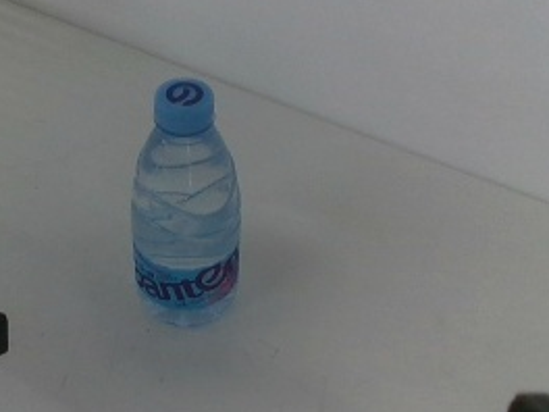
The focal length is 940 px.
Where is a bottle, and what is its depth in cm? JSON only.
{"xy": [184, 194], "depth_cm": 50.8}
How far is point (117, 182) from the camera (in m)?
0.684
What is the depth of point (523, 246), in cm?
63.9
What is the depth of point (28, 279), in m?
0.623
